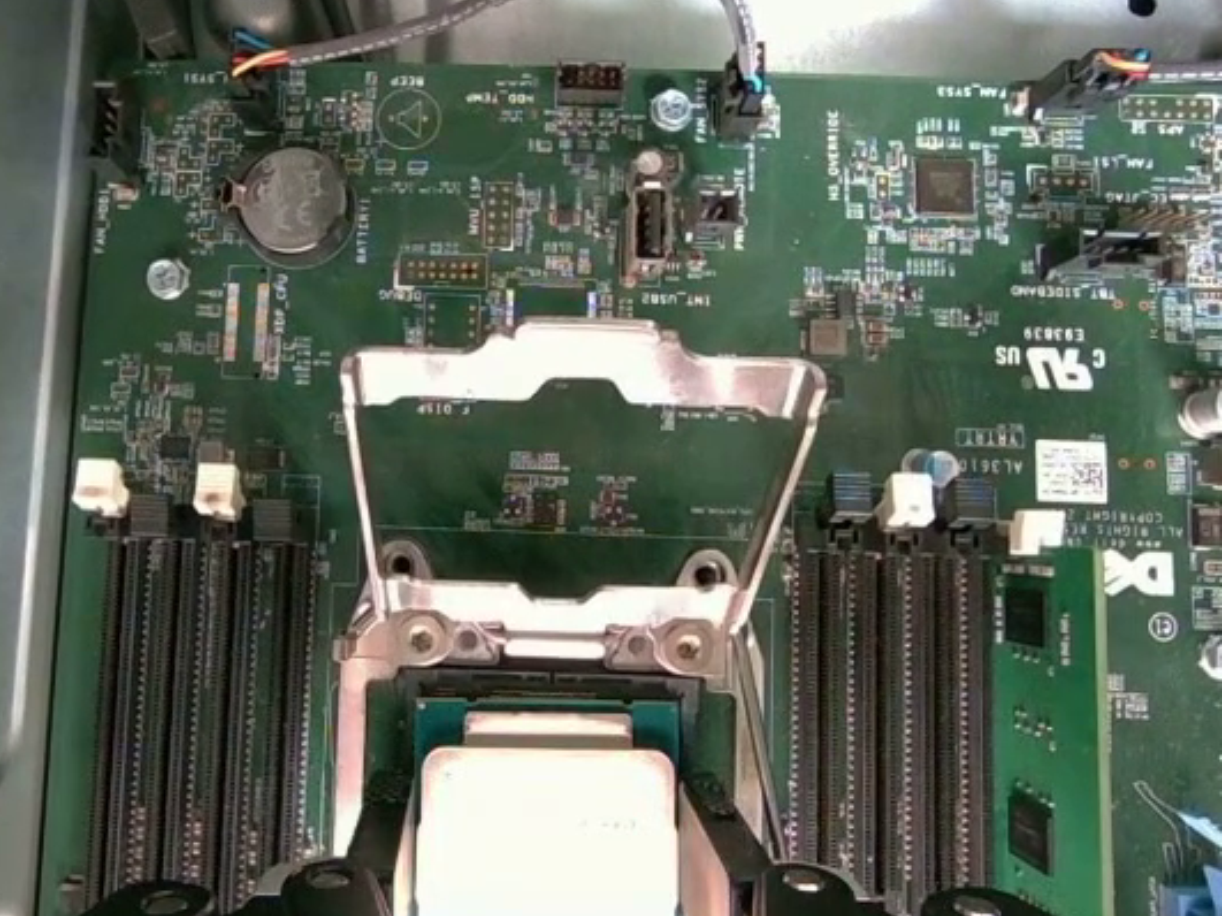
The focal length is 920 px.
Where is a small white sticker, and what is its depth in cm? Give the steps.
Pixel: (1071, 466)
Opposite edges: (1036, 471), (1105, 471)
Size in the image = 1105 - 1036 = 69 px
Real size ~ 1.3 cm
Depth = focal length * real size / size in the image = 920 * 1.3 / 69 = 17.3 cm
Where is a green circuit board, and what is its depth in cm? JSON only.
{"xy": [871, 240], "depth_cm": 17.1}
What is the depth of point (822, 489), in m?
0.166
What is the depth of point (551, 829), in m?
0.140
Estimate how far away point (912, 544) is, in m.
0.155
